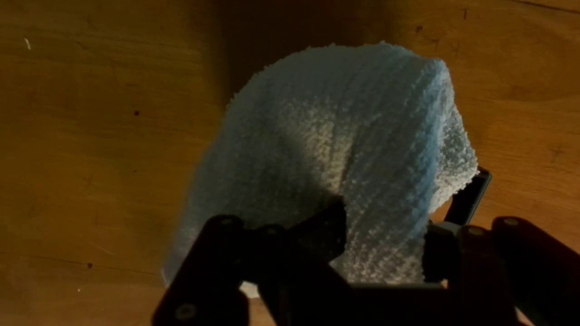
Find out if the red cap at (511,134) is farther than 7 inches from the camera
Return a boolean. No red cap in view, so I can't say.
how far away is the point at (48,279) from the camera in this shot Approx. 13.7 inches
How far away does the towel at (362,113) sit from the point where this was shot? Approx. 5.0 inches
